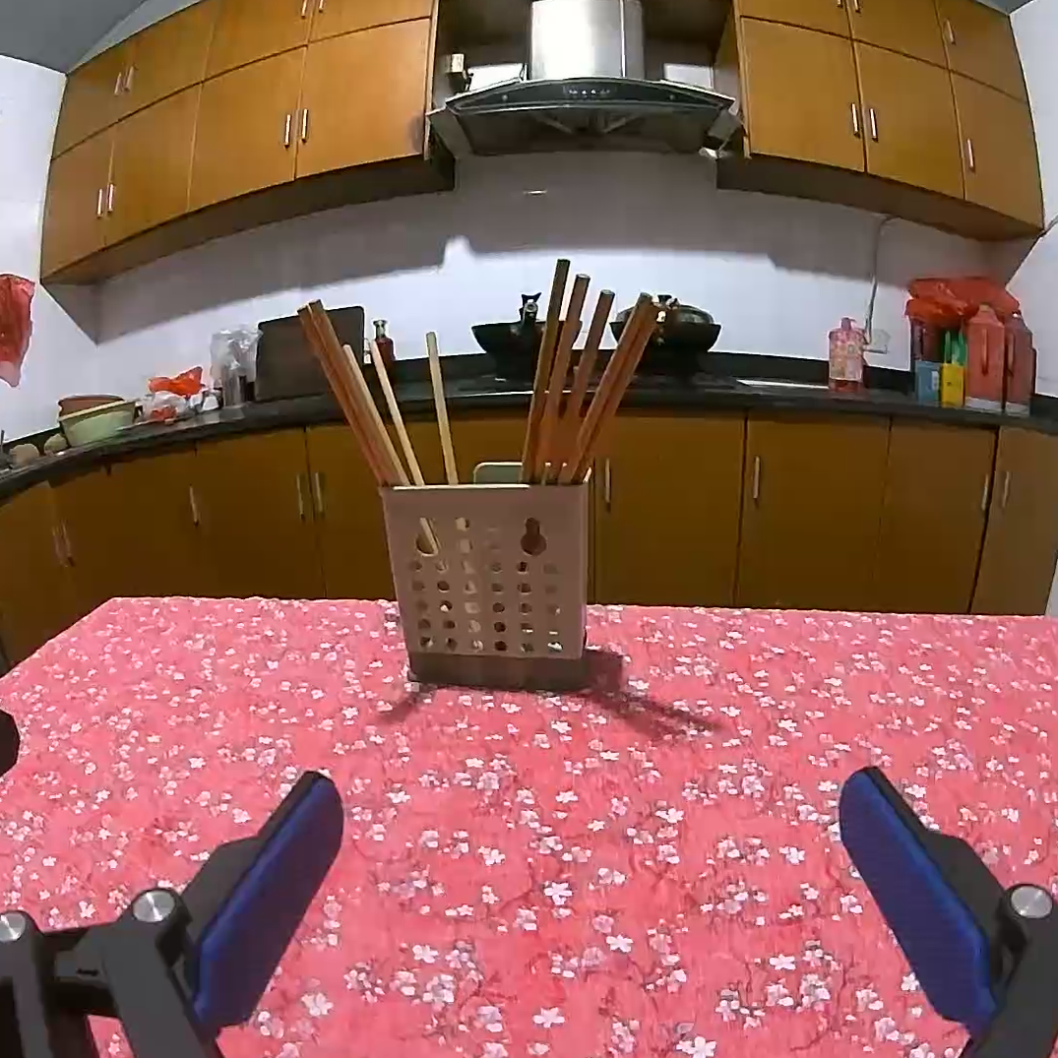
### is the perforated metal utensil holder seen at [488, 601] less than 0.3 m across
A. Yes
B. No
A. Yes

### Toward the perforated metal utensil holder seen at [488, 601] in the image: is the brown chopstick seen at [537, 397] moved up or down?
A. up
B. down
B. down

